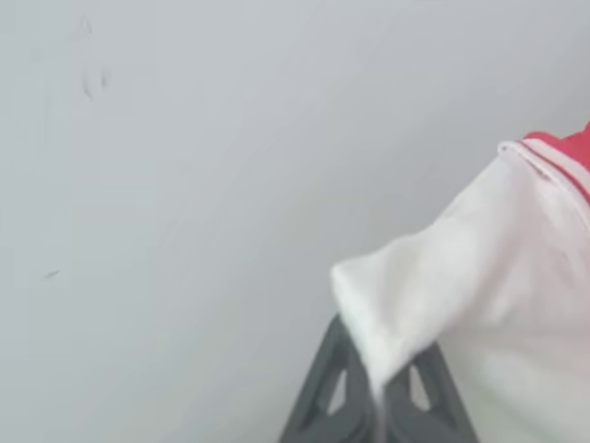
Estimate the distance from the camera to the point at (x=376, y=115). 51.1 cm
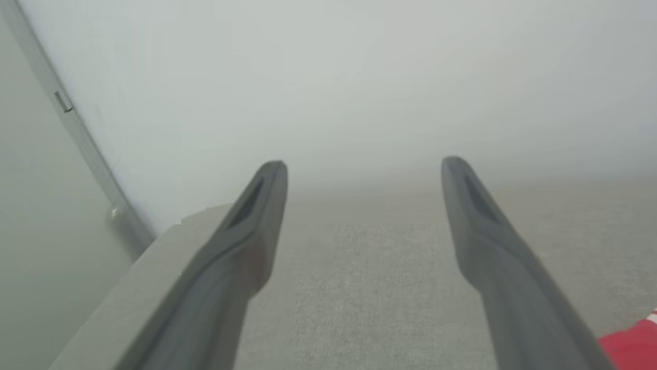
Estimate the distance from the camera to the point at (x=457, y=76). 51.8 cm
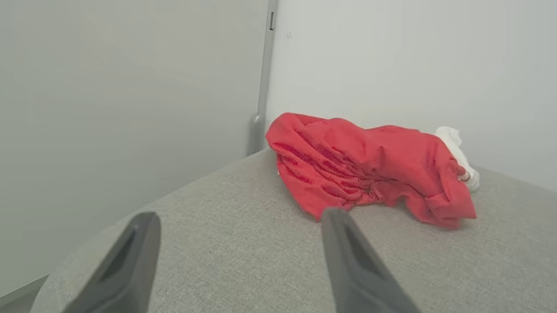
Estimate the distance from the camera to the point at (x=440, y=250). 33.2 cm
